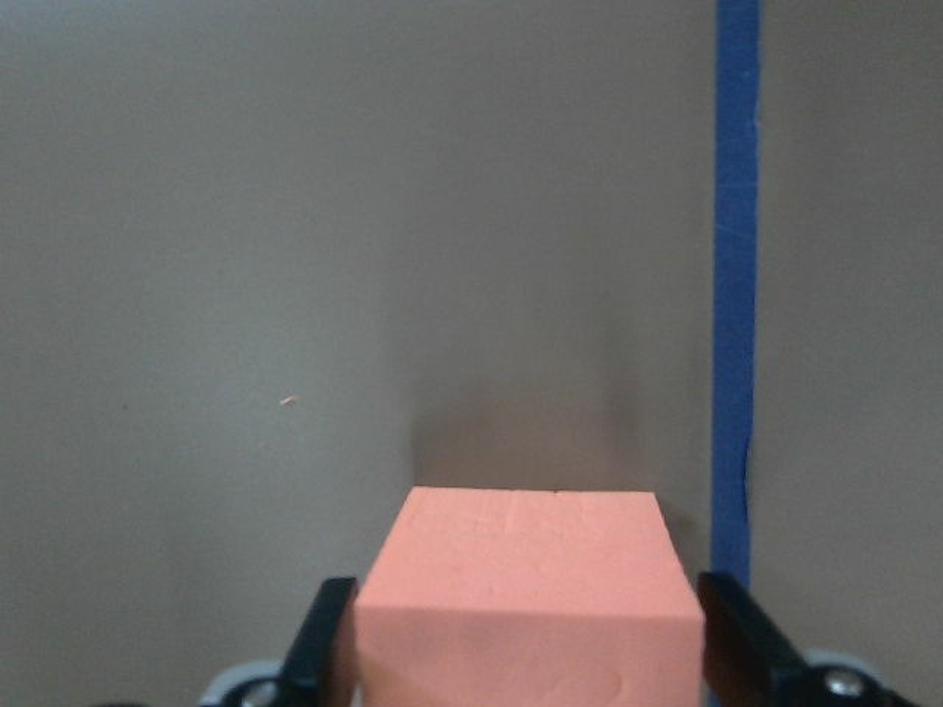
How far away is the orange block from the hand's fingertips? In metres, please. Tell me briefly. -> Distance from the claw tips to the orange block is estimated at 0.044 m.
